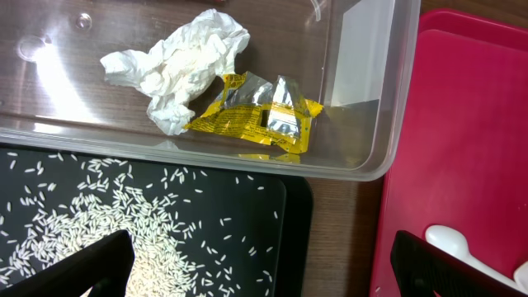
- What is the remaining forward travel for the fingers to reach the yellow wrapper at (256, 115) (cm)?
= 11.4
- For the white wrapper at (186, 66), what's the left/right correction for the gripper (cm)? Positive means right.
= -5.5
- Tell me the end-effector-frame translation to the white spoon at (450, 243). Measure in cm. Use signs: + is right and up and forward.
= (19.0, -13.3, 13.0)
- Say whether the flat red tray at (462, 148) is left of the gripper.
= nope
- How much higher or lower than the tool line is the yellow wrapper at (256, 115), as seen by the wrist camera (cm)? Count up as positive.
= 0.8
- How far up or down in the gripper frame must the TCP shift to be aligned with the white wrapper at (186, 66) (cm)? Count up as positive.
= 4.2
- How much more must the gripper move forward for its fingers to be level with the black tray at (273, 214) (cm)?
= 11.8
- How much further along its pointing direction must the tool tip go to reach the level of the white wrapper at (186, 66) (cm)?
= 12.5
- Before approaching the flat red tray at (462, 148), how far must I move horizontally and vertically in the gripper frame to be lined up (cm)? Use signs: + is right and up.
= (21.0, -5.1)
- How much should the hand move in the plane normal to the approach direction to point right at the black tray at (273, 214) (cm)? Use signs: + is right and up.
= (0.8, -8.5)
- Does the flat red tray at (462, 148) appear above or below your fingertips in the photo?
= above
